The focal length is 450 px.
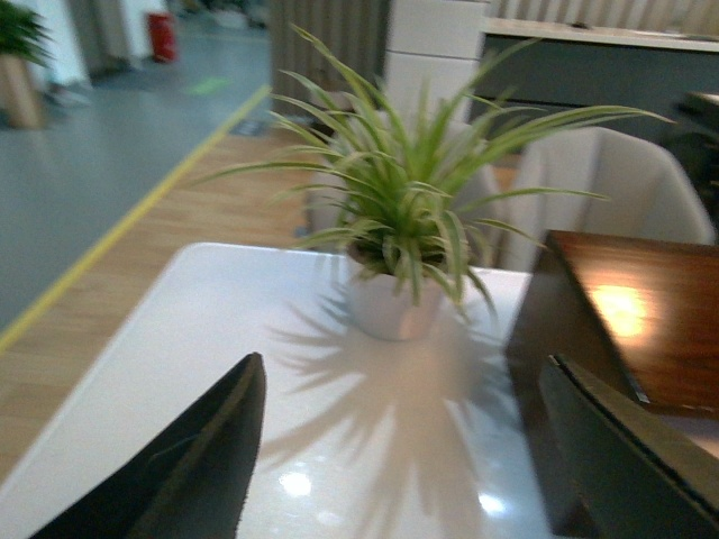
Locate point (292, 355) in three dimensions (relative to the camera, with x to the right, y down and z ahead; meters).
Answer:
(-0.094, 0.113, 0.637)

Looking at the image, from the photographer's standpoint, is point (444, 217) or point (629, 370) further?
point (444, 217)

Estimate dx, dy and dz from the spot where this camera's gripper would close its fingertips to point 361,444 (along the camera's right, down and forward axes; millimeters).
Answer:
(-8, 179, 422)

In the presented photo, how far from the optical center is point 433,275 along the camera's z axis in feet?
1.81

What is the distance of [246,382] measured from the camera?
85mm

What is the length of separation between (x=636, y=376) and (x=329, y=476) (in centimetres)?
31.9

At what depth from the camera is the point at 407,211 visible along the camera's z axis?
1.760ft

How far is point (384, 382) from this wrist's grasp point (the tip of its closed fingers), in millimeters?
519

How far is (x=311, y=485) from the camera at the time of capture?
478 mm

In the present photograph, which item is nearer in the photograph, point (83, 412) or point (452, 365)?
point (83, 412)

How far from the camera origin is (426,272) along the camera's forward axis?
1.848ft

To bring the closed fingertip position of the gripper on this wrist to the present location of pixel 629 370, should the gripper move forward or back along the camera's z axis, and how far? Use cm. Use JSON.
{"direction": "forward", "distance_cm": 24.7}

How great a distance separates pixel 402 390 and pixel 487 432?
117mm

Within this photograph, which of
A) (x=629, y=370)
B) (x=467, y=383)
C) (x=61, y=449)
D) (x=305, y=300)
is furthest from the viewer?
(x=305, y=300)

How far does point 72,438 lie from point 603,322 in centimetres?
57.3

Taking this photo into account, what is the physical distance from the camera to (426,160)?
0.58 meters

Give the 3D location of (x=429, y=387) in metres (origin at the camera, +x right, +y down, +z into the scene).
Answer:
(0.095, 0.150, 0.601)

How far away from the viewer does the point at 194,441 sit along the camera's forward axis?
0.232 ft

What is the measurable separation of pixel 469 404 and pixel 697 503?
54.7 centimetres

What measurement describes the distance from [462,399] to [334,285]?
30.0cm

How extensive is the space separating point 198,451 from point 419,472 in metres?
0.48

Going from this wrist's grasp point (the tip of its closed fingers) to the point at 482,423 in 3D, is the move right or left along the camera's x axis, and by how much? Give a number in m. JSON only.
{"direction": "right", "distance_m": 0.144}

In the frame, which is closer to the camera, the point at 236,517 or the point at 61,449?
the point at 236,517

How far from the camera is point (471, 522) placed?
1.490ft

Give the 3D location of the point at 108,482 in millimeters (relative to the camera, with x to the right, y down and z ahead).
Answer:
(-35, 29, 62)

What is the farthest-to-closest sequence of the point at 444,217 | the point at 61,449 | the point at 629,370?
the point at 61,449
the point at 444,217
the point at 629,370

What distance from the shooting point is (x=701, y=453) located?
6.9 centimetres
